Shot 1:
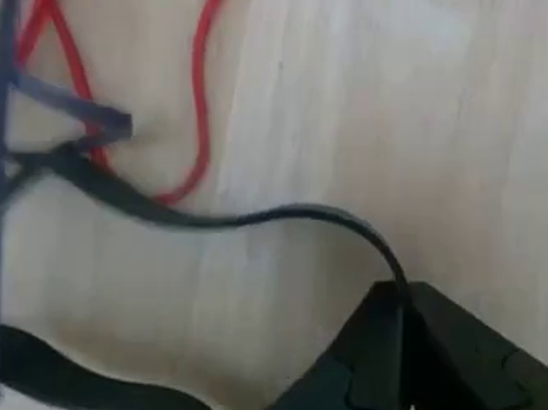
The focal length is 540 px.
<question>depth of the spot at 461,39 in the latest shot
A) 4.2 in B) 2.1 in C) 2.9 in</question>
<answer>A</answer>
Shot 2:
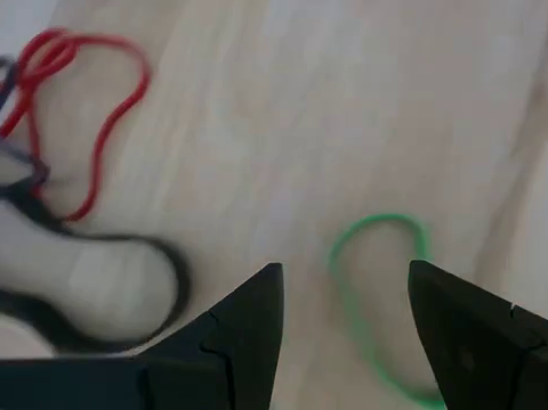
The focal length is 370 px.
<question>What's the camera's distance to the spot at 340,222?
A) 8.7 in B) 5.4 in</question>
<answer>B</answer>
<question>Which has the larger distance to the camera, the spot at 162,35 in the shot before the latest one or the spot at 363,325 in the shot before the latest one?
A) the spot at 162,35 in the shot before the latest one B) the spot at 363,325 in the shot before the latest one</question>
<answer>A</answer>
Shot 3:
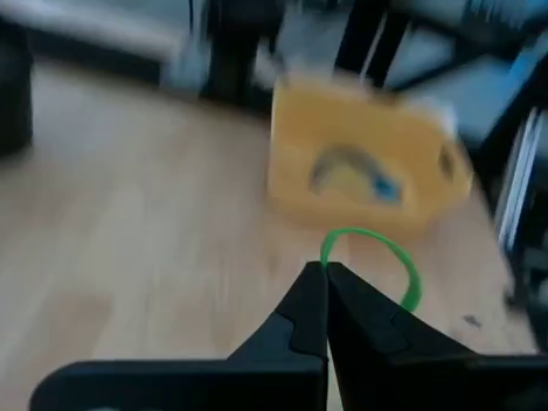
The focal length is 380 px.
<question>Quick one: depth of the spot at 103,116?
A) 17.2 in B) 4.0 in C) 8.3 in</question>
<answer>A</answer>
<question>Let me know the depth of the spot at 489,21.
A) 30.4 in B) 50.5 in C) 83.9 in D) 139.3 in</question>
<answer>A</answer>
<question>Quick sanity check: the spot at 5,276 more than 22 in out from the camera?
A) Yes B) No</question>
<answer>B</answer>
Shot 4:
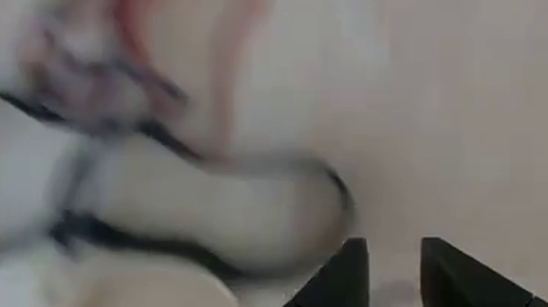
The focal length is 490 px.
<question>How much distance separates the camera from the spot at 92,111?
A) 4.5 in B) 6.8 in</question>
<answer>B</answer>
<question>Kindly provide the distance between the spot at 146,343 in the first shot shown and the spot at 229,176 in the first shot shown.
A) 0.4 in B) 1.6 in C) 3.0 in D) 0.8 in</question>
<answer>B</answer>
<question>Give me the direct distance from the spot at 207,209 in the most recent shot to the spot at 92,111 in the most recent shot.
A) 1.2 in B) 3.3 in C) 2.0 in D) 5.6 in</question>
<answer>C</answer>
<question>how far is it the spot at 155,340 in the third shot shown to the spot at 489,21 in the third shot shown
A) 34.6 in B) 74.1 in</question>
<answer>A</answer>
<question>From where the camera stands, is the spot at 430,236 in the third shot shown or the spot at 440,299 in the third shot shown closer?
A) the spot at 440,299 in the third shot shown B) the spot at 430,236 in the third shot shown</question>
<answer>A</answer>
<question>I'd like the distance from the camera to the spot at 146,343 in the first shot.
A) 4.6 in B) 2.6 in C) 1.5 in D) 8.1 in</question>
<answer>A</answer>
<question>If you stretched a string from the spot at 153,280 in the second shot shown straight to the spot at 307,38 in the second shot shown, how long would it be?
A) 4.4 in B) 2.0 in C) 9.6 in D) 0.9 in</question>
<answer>A</answer>
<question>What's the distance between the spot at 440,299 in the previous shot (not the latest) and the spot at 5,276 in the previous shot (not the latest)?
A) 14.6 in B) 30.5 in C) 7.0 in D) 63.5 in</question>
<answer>A</answer>
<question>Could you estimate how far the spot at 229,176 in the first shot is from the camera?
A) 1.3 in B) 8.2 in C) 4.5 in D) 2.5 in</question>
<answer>C</answer>
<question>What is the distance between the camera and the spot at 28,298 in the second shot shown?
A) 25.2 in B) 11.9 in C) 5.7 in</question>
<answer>C</answer>
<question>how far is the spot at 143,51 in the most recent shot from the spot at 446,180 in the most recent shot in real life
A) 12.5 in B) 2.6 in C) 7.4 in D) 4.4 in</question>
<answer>D</answer>
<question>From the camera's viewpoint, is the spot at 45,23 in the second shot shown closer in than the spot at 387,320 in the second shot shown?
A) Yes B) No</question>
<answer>B</answer>
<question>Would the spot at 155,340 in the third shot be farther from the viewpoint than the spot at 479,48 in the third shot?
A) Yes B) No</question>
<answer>B</answer>
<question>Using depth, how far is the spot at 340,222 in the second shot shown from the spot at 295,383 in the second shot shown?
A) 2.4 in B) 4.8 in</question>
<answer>A</answer>
